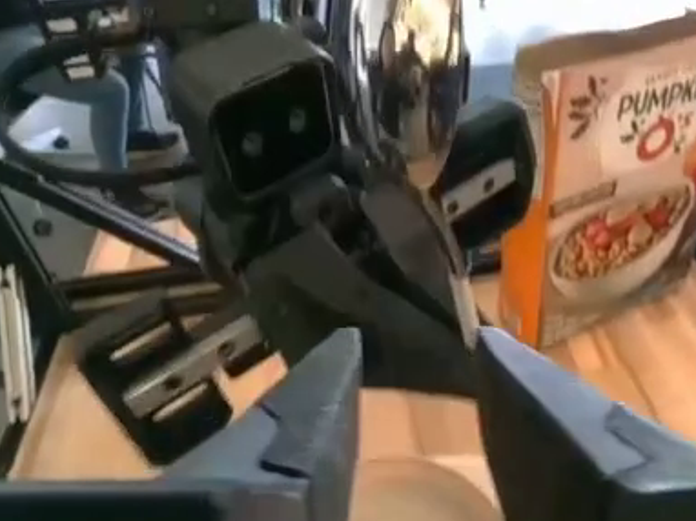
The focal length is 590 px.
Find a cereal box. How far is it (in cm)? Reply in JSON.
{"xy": [629, 95], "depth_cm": 48.3}
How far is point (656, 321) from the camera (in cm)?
61.5
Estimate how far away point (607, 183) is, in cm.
52.1
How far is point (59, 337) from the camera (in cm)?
66.0
